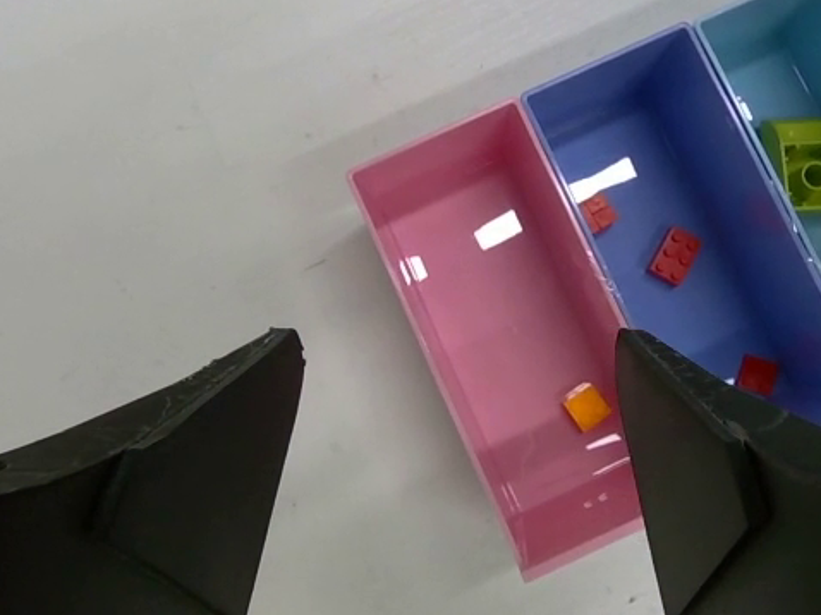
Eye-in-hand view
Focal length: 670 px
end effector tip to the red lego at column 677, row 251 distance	191 mm.
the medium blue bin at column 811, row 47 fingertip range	257 mm.
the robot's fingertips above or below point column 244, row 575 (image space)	Above.
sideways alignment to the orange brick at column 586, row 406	Right 55 mm.
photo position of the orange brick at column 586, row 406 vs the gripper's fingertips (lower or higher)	Lower.
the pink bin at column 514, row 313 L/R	Right.
